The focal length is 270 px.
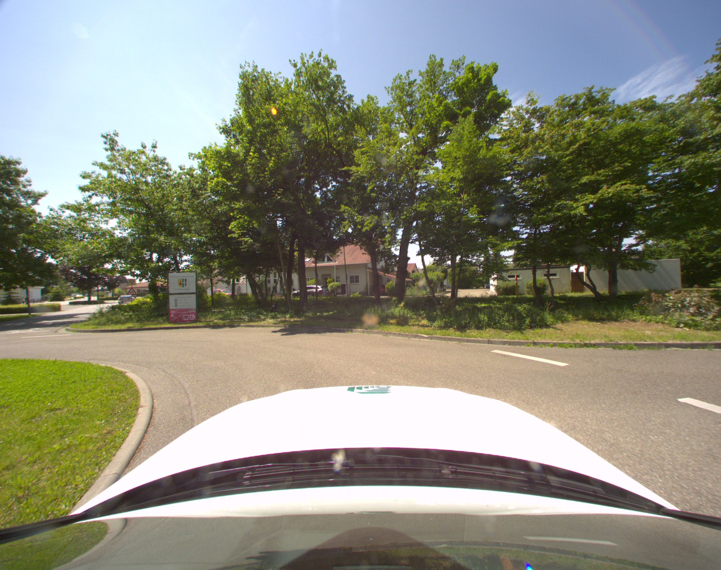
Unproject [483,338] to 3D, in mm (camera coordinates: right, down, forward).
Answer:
(3115, 1438, 7117)

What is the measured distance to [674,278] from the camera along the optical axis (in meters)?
20.6

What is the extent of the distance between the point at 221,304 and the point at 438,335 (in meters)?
22.0

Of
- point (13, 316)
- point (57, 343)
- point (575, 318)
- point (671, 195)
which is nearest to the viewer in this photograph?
point (575, 318)

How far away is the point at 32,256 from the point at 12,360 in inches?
953

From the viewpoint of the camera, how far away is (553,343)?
6504 mm

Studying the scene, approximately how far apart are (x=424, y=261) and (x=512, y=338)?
15.5ft

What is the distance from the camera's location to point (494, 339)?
7.02 metres

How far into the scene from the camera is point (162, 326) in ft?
41.6

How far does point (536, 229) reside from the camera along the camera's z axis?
11347 millimetres

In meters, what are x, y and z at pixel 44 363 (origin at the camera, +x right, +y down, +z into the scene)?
(-6.91, 1.69, 5.80)

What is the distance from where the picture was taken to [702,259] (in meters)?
22.9

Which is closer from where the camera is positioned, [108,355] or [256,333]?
[108,355]

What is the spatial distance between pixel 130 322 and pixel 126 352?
363 inches

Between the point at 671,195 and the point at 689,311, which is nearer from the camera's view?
the point at 689,311

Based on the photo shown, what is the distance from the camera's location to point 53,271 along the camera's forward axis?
23.6 meters

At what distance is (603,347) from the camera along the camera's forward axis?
6136 millimetres

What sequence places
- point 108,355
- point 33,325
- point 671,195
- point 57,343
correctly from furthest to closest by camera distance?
1. point 33,325
2. point 671,195
3. point 57,343
4. point 108,355

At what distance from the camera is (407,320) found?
32.0ft

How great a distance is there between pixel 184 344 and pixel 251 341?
75.7 inches

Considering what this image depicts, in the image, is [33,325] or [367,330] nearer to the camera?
[367,330]

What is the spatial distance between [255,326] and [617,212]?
57.5ft

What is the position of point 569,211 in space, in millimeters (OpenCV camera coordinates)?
(6938, -2429, 9179)
